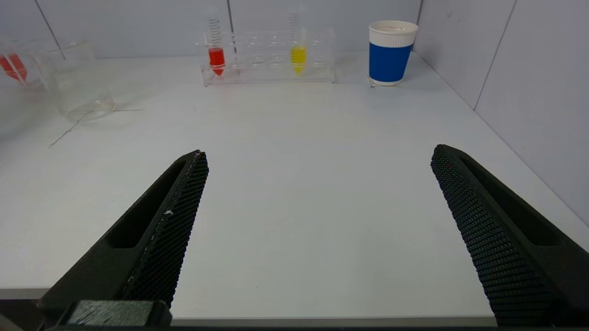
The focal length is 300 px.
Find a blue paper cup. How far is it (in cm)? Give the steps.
Pixel: (387, 65)
Edge pixels: (393, 20), (393, 85)
Size in the image = 85 - 20 = 65 px
True size ≈ 11.2 cm
Distance = focal length · true size / size in the image = 300 · 11.2 / 65 = 51.7 cm
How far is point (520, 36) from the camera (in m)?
0.347
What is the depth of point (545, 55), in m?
0.314
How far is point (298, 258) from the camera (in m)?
0.254
